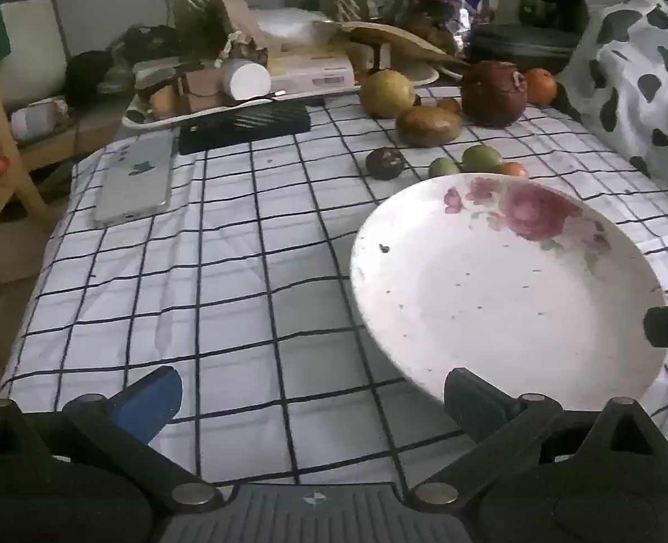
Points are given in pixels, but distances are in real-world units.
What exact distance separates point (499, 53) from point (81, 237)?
536mm

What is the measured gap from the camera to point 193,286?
262 mm

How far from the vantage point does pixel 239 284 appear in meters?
0.262

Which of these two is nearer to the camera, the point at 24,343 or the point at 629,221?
the point at 24,343

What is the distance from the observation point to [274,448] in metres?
0.181

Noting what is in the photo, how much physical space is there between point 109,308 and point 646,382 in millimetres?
323

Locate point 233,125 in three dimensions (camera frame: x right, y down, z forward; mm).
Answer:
(-106, -156, 414)

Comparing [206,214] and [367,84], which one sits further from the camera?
[367,84]

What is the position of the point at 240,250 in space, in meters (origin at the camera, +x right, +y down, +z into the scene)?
(-0.066, -0.015, 0.286)

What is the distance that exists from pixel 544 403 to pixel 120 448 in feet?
0.314

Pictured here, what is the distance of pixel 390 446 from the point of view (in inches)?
7.10

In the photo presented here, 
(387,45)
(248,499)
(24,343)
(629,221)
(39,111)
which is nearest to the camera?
(248,499)

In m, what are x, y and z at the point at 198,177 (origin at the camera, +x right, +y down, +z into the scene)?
(-0.125, -0.088, 0.362)

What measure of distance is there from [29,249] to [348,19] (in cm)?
90.8

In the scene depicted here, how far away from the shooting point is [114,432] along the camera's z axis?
0.073 metres

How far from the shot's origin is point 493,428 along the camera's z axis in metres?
0.096

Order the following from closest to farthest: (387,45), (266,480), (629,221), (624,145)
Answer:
(266,480)
(629,221)
(624,145)
(387,45)

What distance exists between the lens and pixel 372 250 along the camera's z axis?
0.247m

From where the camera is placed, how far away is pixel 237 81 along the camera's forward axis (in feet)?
1.436

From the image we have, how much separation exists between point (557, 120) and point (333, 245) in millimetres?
352

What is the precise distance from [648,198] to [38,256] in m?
1.199

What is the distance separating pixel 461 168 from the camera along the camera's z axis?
1.163ft

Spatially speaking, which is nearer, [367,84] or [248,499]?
[248,499]
